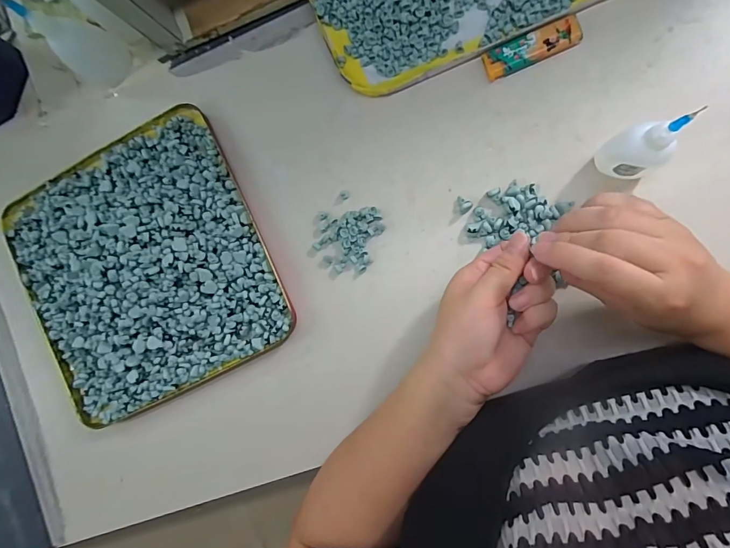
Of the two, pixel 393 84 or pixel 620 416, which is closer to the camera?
pixel 620 416

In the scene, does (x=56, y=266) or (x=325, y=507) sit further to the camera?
(x=56, y=266)

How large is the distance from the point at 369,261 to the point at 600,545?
9.93 inches

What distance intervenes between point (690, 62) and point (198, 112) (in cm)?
42.6

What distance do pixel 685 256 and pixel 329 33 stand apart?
0.33 m

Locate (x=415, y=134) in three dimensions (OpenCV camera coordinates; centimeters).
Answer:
(4.5, -12.1, 35.4)

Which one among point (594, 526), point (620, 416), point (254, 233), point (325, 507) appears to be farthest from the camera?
point (254, 233)

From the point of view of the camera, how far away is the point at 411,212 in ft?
1.17

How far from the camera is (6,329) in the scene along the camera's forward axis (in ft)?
1.55

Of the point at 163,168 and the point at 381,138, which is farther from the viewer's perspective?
the point at 163,168

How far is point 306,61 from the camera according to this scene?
37.3cm

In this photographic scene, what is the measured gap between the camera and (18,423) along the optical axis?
0.47 metres

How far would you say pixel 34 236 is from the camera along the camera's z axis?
42.5 centimetres

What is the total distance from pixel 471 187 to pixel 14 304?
499 millimetres

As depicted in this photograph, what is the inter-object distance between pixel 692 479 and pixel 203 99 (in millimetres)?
464

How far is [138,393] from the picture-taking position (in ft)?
1.36

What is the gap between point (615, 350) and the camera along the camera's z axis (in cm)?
32.4

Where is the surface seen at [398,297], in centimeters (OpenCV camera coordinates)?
(3.2, 2.0, 36.0)

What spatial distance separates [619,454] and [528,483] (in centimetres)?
5.4

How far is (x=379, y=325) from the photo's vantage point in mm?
364

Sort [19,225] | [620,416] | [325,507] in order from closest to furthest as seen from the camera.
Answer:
[620,416] < [325,507] < [19,225]

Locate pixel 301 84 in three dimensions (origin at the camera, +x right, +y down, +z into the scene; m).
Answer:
(-0.055, -0.169, 0.373)

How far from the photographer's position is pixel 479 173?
0.34 metres
